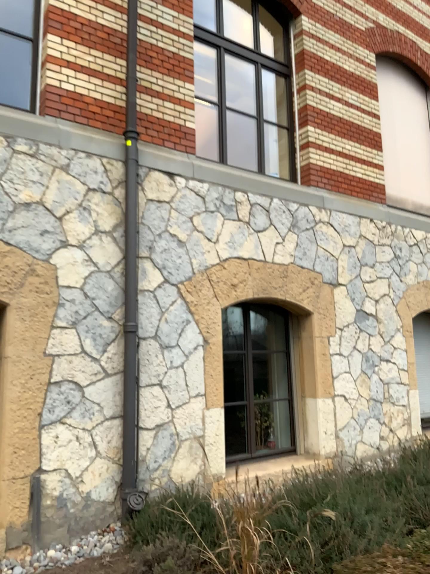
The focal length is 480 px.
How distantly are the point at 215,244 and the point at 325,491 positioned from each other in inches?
99.3

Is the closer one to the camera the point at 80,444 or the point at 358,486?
the point at 358,486

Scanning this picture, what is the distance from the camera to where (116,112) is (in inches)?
179

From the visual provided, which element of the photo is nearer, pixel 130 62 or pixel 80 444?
pixel 80 444

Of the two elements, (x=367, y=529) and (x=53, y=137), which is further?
(x=53, y=137)

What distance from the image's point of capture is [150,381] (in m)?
4.24

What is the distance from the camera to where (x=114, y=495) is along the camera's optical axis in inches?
153

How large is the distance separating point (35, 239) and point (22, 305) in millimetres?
534

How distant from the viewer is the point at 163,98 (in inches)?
195

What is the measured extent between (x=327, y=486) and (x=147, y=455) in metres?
1.55

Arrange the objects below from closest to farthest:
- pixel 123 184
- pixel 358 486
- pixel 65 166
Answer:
1. pixel 358 486
2. pixel 65 166
3. pixel 123 184

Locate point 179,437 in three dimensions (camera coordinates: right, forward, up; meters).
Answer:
(-0.31, 4.30, -1.41)

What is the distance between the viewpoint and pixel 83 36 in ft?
14.6

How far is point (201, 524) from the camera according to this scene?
3.41m

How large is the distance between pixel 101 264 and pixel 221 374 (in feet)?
5.55

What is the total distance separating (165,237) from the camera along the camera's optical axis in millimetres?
4555

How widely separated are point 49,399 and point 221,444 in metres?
1.76

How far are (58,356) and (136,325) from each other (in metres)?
0.73

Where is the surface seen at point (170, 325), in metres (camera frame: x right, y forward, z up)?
(-0.41, 4.45, -0.41)

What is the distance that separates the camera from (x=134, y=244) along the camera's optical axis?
433 centimetres

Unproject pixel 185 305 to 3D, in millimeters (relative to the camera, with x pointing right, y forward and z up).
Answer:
(-270, 4574, -231)

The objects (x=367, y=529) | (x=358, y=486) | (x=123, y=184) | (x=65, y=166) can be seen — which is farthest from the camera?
(x=123, y=184)

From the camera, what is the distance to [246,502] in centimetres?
275
